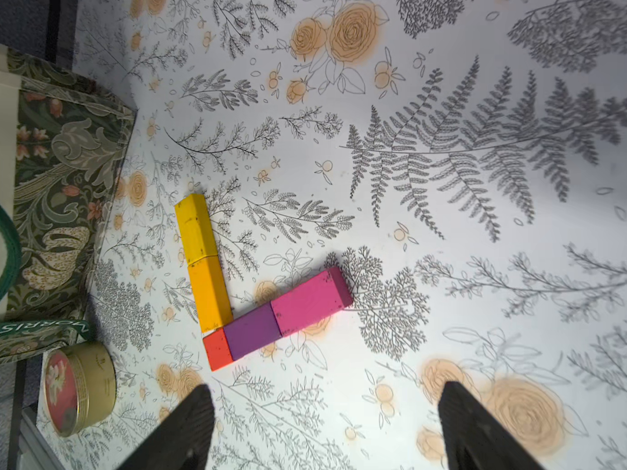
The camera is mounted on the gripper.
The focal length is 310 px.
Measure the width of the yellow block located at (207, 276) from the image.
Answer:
3.1 cm
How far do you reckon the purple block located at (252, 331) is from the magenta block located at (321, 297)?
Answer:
7.4 cm
